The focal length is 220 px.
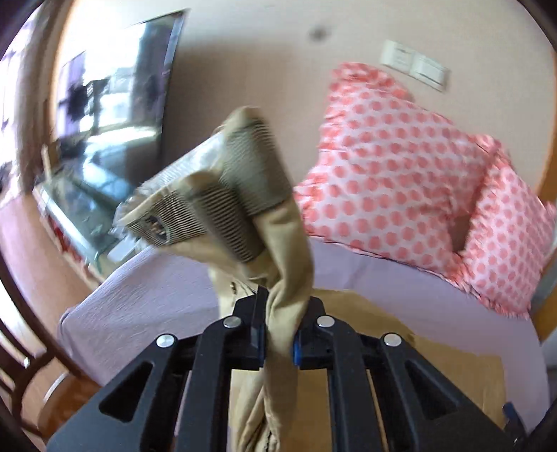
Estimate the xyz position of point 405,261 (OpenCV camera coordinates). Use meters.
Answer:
(0.290, 0.081, 0.431)

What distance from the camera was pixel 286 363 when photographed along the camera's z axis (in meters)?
0.08

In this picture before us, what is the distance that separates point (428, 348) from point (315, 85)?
663 millimetres

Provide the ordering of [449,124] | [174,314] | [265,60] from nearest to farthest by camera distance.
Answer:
[174,314] → [449,124] → [265,60]

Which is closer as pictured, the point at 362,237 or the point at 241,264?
the point at 241,264

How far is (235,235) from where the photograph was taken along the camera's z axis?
0.08m

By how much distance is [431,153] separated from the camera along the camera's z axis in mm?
400

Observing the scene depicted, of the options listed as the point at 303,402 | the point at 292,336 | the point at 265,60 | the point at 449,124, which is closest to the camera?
the point at 292,336

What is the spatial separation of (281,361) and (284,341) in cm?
1.1

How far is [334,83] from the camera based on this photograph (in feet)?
1.61

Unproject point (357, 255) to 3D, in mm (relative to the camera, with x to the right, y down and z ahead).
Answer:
(162, 61, 423)

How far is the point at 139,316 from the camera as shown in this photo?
0.21m

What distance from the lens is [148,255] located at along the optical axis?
0.961 ft

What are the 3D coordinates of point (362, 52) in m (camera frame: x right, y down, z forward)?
(0.227, -0.471, 0.416)

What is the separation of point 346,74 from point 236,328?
62.5cm

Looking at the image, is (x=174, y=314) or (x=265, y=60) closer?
(x=174, y=314)

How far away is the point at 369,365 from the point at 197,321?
0.22 metres

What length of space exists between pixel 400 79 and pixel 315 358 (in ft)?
2.11

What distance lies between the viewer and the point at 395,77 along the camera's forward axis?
0.42 meters

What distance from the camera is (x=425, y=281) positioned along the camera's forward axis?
39.9 centimetres

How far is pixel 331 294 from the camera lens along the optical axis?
0.28 m

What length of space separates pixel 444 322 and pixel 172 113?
1068 mm

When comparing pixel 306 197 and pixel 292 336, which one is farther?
pixel 306 197
